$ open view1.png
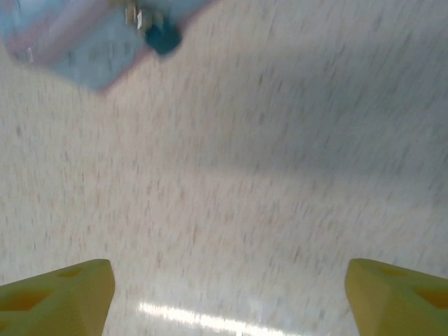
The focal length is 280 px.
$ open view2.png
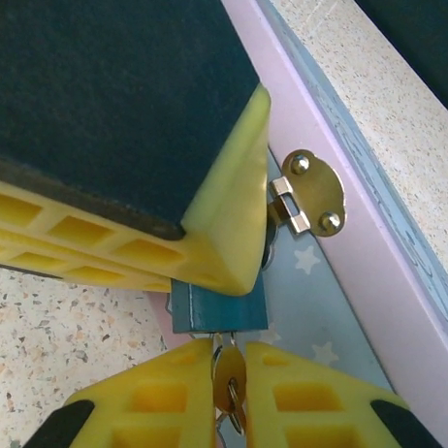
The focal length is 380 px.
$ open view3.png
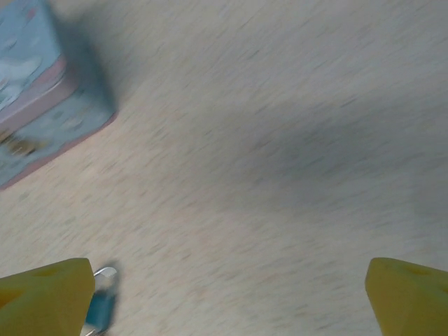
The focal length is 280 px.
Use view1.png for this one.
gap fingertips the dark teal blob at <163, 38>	191 mm
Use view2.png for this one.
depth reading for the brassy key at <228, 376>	83 mm
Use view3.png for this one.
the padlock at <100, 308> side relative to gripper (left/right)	left
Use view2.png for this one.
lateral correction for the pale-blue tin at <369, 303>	right
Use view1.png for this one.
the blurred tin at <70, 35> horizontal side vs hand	left
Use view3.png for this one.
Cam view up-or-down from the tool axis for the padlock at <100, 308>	down
